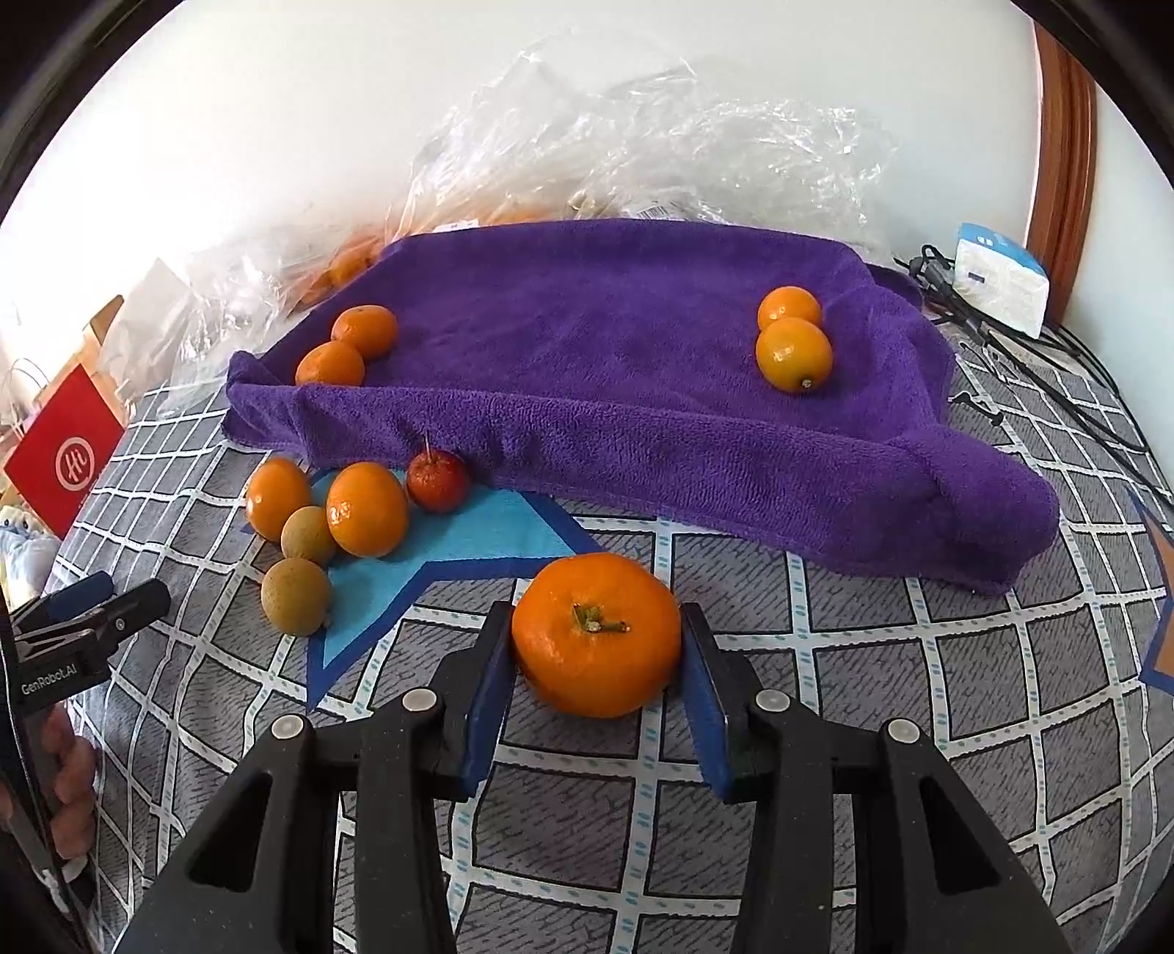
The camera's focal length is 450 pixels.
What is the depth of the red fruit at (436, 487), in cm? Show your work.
True span ≈ 2.3 cm
Endpoints: (428, 512), (448, 452)
Apparent span = sqrt((448 - 428)^2 + (512 - 452)^2) = 63 px
Depth = focal length * true span / apparent span = 450 * 2.3 / 63 = 16.4 cm
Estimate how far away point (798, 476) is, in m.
0.119
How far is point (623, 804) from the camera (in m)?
0.093
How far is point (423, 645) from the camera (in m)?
0.127
